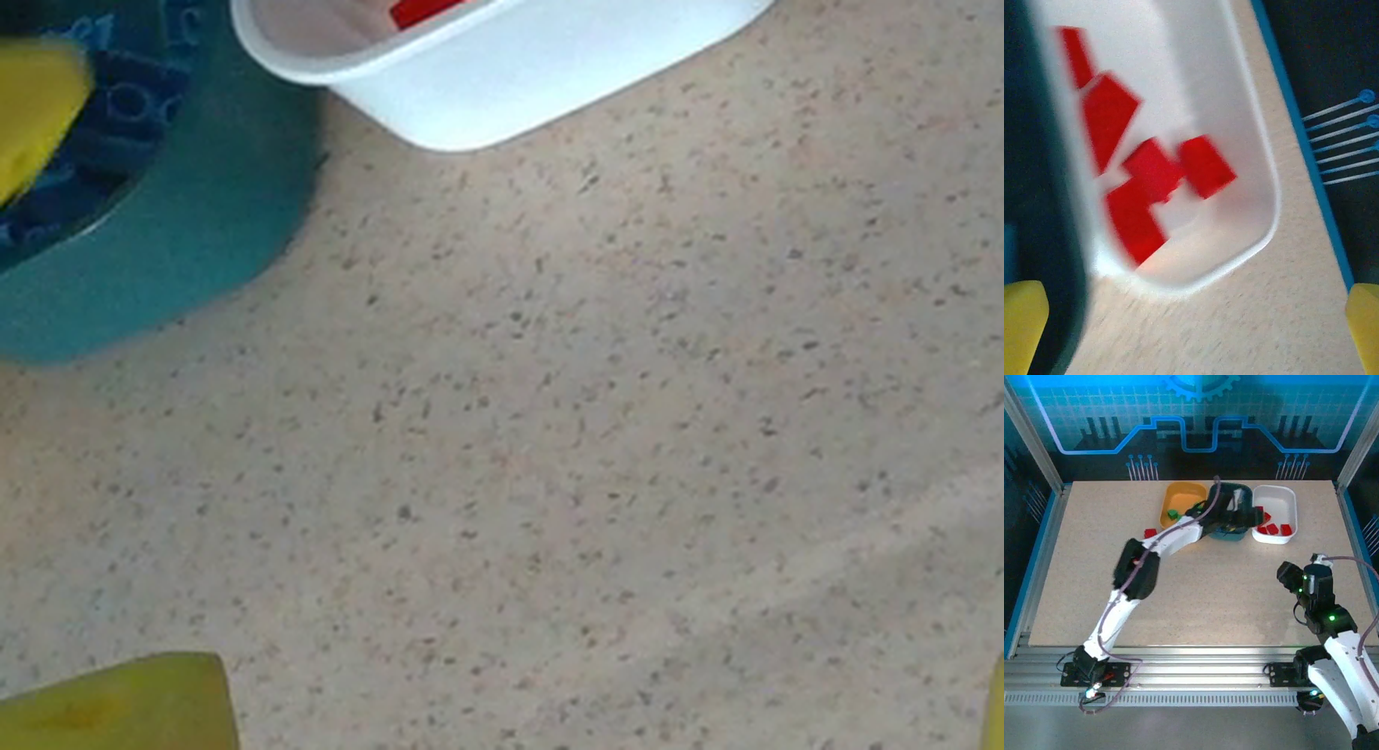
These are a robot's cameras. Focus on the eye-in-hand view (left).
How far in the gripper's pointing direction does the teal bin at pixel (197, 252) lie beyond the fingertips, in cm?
23.7 cm
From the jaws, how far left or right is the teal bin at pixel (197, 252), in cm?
left by 11.6 cm
